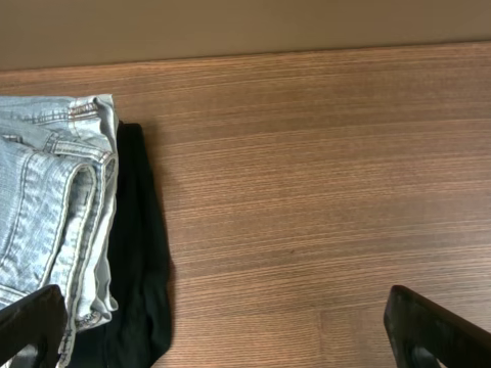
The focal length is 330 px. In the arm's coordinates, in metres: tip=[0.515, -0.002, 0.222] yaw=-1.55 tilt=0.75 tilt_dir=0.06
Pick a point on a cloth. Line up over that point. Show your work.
Cloth: at (128, 342)
Going straight down, the gripper lands at: (233, 290)
Offset right in the image ~ -0.088 m
Offset up in the image ~ -0.042 m
Image right, in the arm's axes = (cos(yaw), sin(yaw)) = (cos(-1.55), sin(-1.55)) = (0.021, -1.000)
Image up, in the arm's axes = (-sin(yaw), cos(yaw)) = (1.000, 0.021)
Move = offset right * image right + offset up * image up = -0.088 * (0.021, -1.000) + (-0.042) * (1.000, 0.021) = (-0.044, 0.087) m
Target = tip + move = (0.515, -0.002) + (-0.044, 0.087) = (0.471, 0.085) m
Length of the move = sqrt((-0.044)**2 + 0.087**2) = 0.097 m
Lined up already (within 0.02 m)? 0.097 >= 0.02, so no
